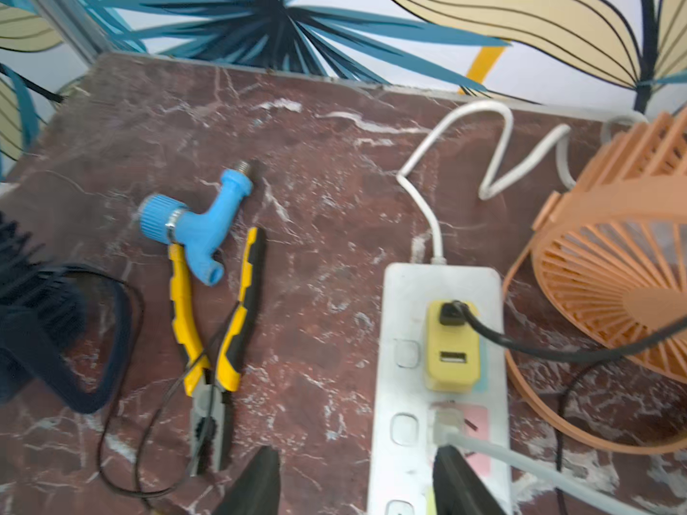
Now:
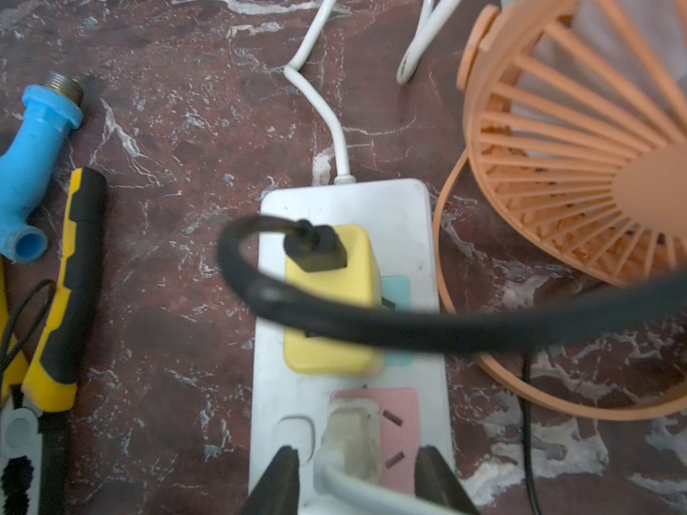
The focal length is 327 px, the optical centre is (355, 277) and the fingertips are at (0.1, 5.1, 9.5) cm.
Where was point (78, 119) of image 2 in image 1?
[250, 191]
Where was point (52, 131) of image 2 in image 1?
[236, 199]
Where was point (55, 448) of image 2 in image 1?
[228, 415]
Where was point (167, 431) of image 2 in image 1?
[300, 417]
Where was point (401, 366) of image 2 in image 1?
[479, 391]
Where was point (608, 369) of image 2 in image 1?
[621, 419]
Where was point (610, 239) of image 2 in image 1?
[623, 328]
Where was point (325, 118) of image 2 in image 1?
[424, 214]
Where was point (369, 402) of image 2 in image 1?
[457, 411]
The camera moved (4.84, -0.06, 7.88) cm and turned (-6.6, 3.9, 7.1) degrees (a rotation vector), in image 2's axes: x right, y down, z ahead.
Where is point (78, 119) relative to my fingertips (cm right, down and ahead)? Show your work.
Match in image 1: (250, 191)
Lens distortion: small
Corrected for the turn = (250, 191) rotated by (6.6, -3.9, -7.1) degrees = (208, 163)
Shift in x = 208 - 78 = 130 px
Pixels from centre = 208 - 355 = -147 px
Depth = (focal length * move right - pixels from centre * move ahead) / shift = (327 * 4.84 - (-147) * 7.88) / 130 = (1582.68 - (-1158.36)) / 130 = 2741.04 / 130 = 21.1 cm
Right of the camera ~ -18.0 cm
Down from the camera ~ -9.6 cm
Offset = (right, down, depth) - fingertips = (-18.0, -9.6, 21.1) - (0.1, 5.1, 9.5) = (-18.1, -14.7, 11.6) cm
Between the fingers? no
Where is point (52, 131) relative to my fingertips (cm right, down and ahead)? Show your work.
Match in image 1: (236, 199)
Lens distortion: small
Corrected for the turn = (236, 199) rotated by (6.6, -3.9, -7.1) degrees = (194, 173)
Shift in x = 194 - 52 = 142 px
Pixels from centre = 194 - 355 = -161 px
Depth = (focal length * move right - pixels from centre * move ahead) / shift = (327 * 4.84 - (-161) * 7.88) / 142 = (1582.68 - (-1268.68)) / 142 = 2851.36 / 142 = 20.1 cm
Right of the camera ~ -18.7 cm
Down from the camera ~ -8.4 cm
Offset = (right, down, depth) - fingertips = (-18.7, -8.4, 20.1) - (0.1, 5.1, 9.5) = (-18.8, -13.5, 10.6) cm
Between the fingers? no
